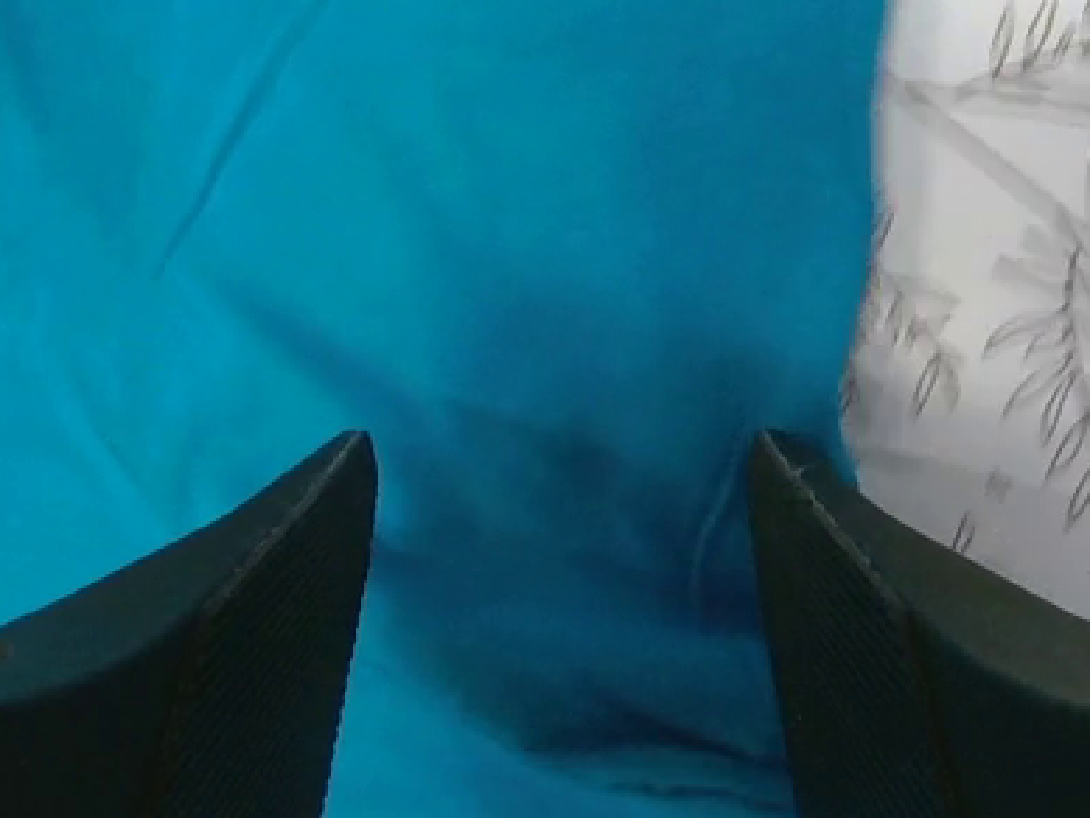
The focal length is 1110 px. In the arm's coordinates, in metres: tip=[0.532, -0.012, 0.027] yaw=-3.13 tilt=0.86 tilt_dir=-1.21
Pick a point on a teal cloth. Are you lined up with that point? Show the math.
Teal cloth: at (390, 49)
Where the gripper would land if it went straight down: (591, 440)
Error right in the image ≈ -0.032 m
Error up in the image ≈ 0.057 m
Image right, in the arm's axes = (cos(yaw), sin(yaw)) = (cos(-3.13), sin(-3.13)) = (-1.000, -0.012)
Image up, in the arm's axes = (-sin(yaw), cos(yaw)) = (0.012, -1.000)
Move = error right * image right + error up * image up = -0.032 * (-1.000, -0.012) + 0.057 * (0.012, -1.000) = (0.033, -0.057) m
Goal = tip + move = (0.532, -0.012) + (0.033, -0.057) = (0.565, -0.069) m
Distance to move = sqrt(0.033^2 + (-0.057)^2) = 0.066 m
Lined up (within 0.02 m)? 0.066 >= 0.02, so no
